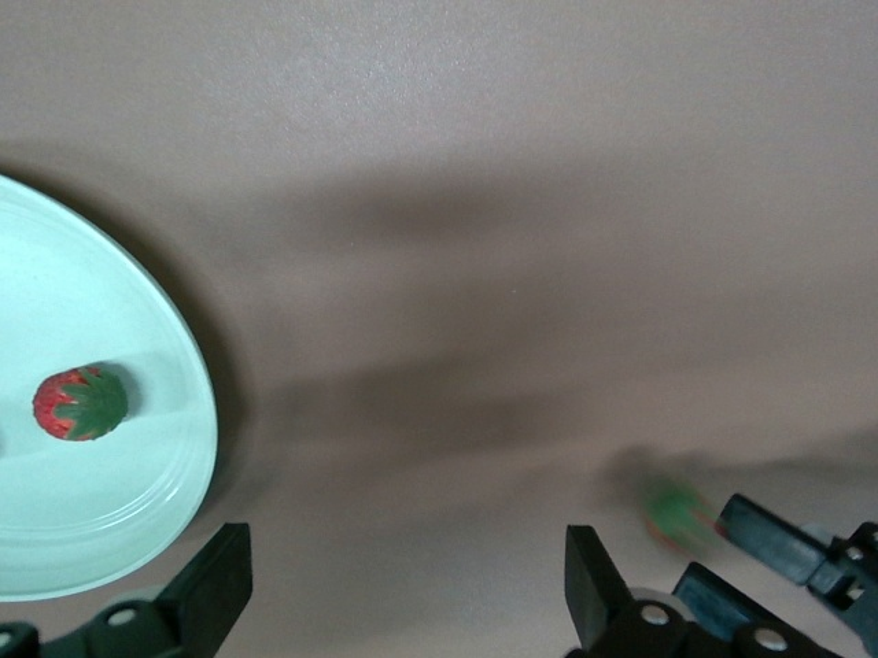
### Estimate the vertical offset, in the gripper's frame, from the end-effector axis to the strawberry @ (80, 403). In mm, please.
Move 31 millimetres up.

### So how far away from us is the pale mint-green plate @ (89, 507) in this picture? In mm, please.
I'd estimate 252 millimetres.

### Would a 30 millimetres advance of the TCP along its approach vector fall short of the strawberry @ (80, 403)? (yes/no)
yes

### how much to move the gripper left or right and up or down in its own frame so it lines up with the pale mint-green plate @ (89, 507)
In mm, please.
Move the gripper 159 millimetres to the left and 28 millimetres down.

